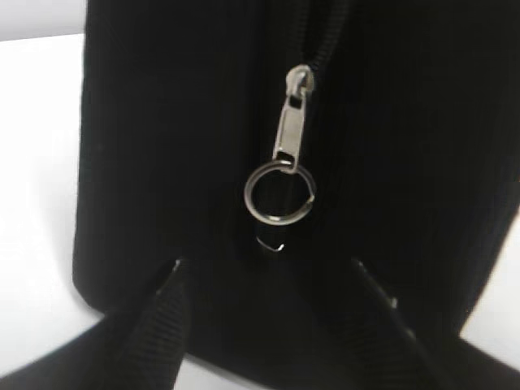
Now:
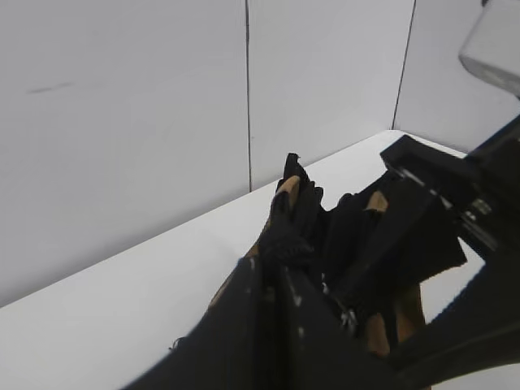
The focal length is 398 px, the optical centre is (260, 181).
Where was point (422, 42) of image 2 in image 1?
out of view
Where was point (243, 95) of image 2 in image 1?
out of view
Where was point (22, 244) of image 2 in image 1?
out of view
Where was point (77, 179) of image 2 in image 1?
out of view
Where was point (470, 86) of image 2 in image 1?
out of view
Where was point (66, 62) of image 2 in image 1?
out of view
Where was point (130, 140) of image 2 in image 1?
out of view
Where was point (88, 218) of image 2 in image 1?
out of view
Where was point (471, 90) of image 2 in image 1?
out of view
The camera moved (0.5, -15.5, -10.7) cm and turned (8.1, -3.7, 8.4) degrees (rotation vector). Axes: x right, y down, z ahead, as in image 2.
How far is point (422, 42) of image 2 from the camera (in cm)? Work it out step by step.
Match in image 1: out of view, so can't triangulate
Depth by eye ≈ 79.9 cm
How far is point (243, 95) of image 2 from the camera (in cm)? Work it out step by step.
Match in image 1: out of view, so can't triangulate
Depth by eye ≈ 58.7 cm
